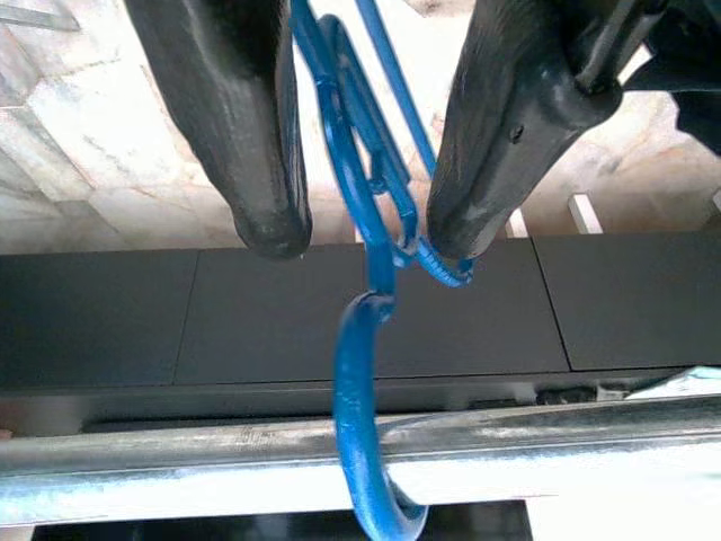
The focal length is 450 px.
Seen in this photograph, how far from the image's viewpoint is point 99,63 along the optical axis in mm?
883

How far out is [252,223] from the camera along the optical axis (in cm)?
8.4

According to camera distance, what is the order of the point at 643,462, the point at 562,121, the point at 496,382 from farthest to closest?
the point at 496,382 → the point at 643,462 → the point at 562,121

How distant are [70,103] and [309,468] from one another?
1.125 metres

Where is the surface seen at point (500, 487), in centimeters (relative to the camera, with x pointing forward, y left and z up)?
(9.1, -2.9, -4.3)

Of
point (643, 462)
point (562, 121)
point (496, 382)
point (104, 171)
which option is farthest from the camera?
point (104, 171)

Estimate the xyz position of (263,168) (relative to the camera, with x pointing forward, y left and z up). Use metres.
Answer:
(0.067, 0.014, 0.016)

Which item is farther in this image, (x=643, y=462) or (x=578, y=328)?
(x=578, y=328)

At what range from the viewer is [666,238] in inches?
39.59

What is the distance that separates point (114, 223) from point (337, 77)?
1393 millimetres

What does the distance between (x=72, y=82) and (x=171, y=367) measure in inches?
24.09

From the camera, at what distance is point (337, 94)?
89 mm

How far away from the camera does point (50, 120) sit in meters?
0.990

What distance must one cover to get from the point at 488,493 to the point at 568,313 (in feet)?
2.911

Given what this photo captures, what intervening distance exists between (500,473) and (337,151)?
0.071 meters

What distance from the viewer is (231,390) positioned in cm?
81.7

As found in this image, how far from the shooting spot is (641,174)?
1.191 m

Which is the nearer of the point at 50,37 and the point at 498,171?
the point at 498,171

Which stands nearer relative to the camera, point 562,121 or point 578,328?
point 562,121

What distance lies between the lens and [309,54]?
9.1cm

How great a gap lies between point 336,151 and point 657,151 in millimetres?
1319

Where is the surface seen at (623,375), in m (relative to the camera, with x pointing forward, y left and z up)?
(0.819, -0.483, -0.184)

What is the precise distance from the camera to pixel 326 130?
3.40 inches
